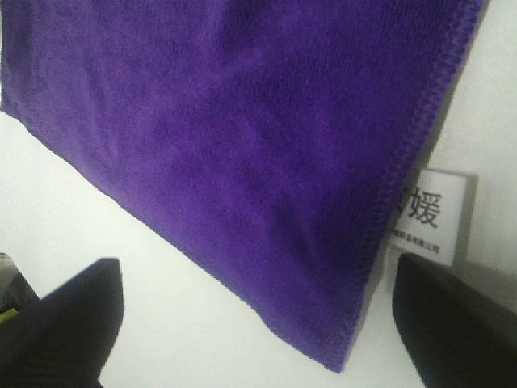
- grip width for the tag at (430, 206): 18 millimetres
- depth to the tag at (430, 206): 113 millimetres
